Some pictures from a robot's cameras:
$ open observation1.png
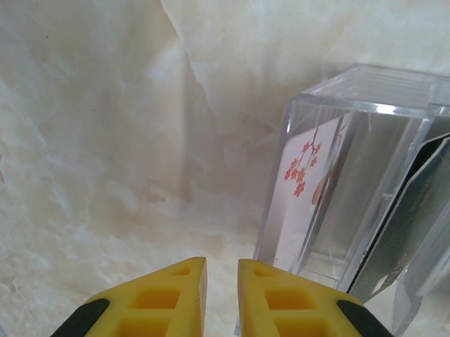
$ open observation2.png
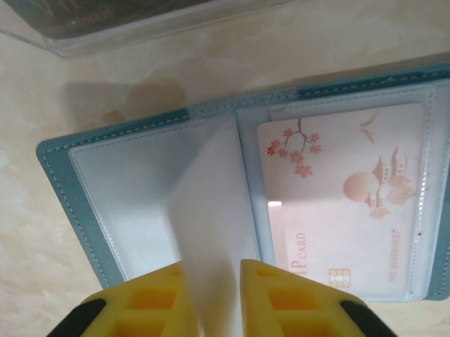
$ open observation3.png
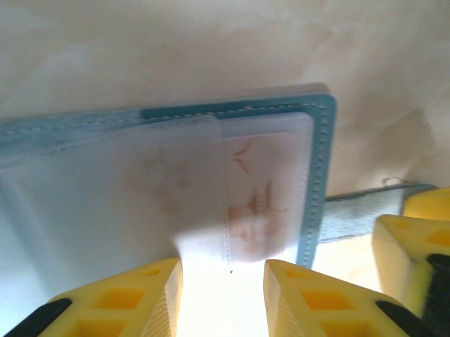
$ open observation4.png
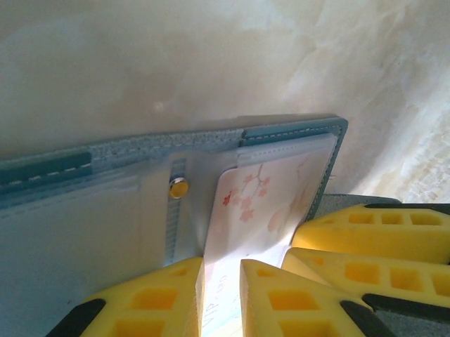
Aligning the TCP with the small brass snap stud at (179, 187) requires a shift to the left.
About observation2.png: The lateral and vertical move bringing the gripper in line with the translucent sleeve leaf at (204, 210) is 0 cm to the left and 3 cm up.
